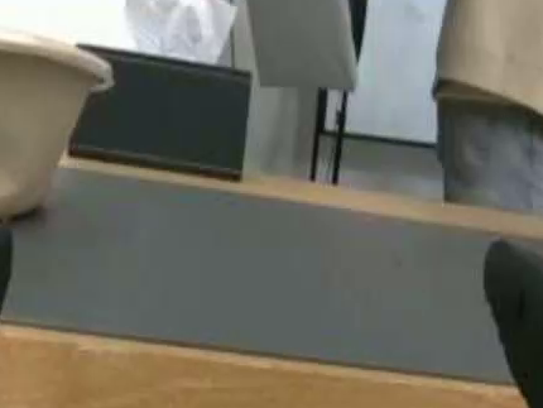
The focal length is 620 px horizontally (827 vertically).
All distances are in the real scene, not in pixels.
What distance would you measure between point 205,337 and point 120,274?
2.73 inches

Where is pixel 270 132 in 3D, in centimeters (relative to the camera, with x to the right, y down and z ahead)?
(-1.0, -24.8, 292.0)

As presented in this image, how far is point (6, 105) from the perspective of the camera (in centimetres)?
27.9

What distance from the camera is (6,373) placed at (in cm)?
19.6

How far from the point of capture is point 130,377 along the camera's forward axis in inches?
8.04

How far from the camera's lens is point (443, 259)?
0.43 m

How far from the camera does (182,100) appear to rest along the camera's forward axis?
2.266 feet

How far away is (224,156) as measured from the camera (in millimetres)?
701

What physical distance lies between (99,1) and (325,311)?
0.66 m

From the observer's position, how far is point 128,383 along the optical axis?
204 millimetres

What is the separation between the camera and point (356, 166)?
3012 millimetres

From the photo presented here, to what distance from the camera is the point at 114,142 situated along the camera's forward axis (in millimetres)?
680

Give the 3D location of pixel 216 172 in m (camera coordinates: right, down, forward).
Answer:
(-0.063, -0.026, 0.699)

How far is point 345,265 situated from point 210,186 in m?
0.25

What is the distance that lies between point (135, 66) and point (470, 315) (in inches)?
18.53

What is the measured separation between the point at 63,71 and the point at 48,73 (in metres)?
0.01

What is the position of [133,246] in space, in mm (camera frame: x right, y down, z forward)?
(-74, 17, 324)

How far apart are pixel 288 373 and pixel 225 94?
0.51 m
